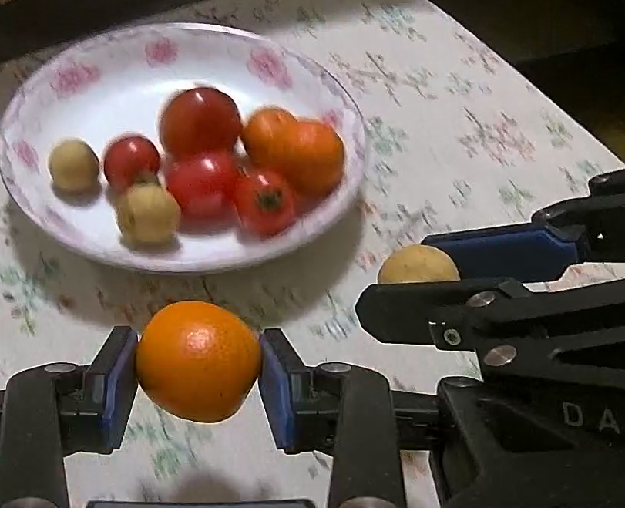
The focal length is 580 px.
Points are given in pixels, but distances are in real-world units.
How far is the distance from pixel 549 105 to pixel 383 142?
15.2cm

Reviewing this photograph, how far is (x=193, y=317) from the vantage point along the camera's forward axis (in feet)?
0.463

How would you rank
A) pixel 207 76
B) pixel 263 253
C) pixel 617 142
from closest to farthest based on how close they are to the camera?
pixel 263 253
pixel 207 76
pixel 617 142

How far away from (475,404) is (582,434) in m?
0.022

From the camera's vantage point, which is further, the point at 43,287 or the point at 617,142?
the point at 617,142

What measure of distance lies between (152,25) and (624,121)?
961 millimetres

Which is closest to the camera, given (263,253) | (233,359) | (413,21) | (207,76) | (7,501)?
(7,501)

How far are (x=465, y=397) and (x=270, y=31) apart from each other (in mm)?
348

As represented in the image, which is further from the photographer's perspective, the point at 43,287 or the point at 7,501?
the point at 43,287

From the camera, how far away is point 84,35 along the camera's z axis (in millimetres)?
336

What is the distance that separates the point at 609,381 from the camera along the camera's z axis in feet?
0.308

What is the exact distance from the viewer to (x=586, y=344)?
0.106m

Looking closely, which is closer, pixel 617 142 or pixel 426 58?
pixel 426 58

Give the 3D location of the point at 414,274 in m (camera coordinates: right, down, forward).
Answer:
(0.032, 0.007, 0.177)

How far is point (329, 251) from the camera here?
28.1 centimetres

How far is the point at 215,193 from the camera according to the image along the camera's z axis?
255 mm

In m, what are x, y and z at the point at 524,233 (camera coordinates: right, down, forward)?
(0.067, -0.005, 0.173)

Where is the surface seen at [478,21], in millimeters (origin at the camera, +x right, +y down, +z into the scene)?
(186, -240, 564)

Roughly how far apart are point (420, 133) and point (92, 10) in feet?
0.732

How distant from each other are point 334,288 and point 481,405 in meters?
0.171

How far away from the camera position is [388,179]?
1.043 ft

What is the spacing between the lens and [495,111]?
0.375 m

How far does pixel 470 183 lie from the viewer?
1.077ft
